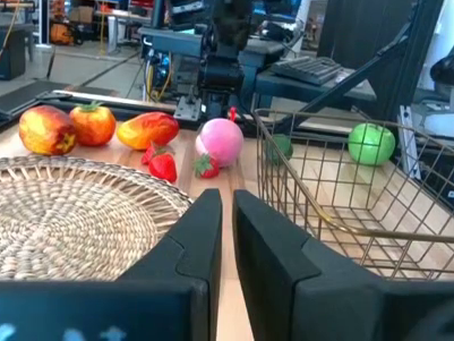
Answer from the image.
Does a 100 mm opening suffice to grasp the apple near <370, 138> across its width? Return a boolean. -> true
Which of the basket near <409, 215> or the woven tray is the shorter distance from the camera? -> woven tray
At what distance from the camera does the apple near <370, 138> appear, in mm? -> 510
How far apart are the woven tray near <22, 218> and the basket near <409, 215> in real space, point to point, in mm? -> 408
